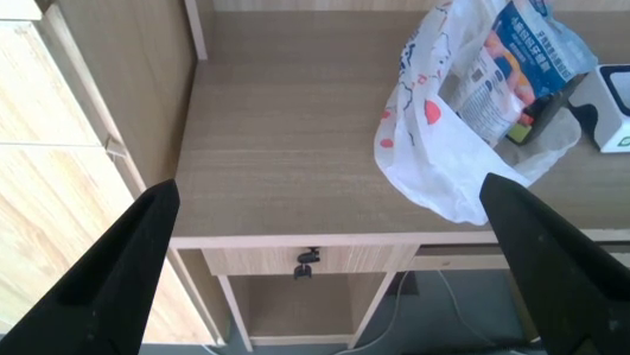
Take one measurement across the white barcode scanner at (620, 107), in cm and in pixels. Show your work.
Physical size ≈ 11.7 cm
Endpoints: (620, 65), (620, 151)
Size in pixels = 151 - 65 = 86 px
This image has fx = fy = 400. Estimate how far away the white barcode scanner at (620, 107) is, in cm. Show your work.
Distance = focal length · physical size / size in pixels = 400 · 11.7 / 86 = 54.4 cm
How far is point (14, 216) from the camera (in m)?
0.48
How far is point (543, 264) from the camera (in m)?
0.10
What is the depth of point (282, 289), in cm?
100.6
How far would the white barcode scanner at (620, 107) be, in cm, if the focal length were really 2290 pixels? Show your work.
Distance = focal length · physical size / size in pixels = 2290 · 11.7 / 86 = 311.5 cm
